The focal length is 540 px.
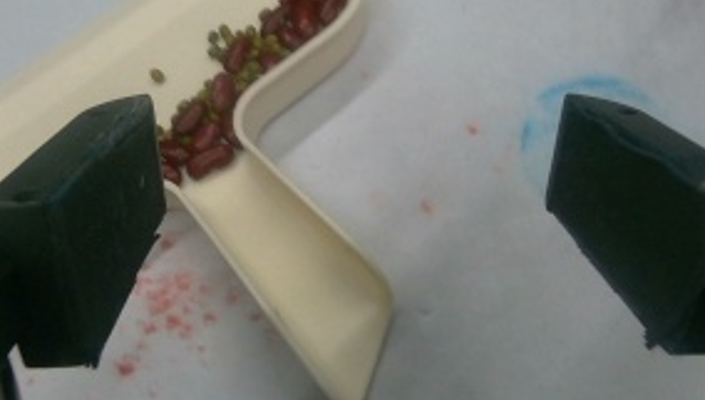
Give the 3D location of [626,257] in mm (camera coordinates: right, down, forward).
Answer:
(44, 9, 89)

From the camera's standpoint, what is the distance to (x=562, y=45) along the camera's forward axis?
6.85 inches

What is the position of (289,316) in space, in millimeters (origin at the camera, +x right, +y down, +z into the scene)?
(-17, 31, 148)

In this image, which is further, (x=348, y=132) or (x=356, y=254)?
(x=348, y=132)

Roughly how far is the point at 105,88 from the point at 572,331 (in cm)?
17.9

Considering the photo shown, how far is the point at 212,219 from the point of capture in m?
0.17

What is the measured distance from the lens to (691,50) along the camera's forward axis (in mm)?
165

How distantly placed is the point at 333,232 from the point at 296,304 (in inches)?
0.89

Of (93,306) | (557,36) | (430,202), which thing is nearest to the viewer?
(93,306)

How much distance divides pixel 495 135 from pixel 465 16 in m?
0.05

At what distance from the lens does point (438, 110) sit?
0.560ft

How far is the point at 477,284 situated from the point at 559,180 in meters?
0.05

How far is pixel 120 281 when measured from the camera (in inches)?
3.44

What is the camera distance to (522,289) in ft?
0.46

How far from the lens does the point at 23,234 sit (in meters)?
0.07

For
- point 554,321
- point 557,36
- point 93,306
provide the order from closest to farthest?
point 93,306, point 554,321, point 557,36

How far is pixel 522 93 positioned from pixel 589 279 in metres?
0.06

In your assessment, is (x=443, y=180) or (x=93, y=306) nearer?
(x=93, y=306)

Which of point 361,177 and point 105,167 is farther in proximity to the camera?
point 361,177

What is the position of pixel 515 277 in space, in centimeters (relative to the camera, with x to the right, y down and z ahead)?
(4.2, 2.0, 14.3)

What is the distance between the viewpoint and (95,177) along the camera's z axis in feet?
0.26

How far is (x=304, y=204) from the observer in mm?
163
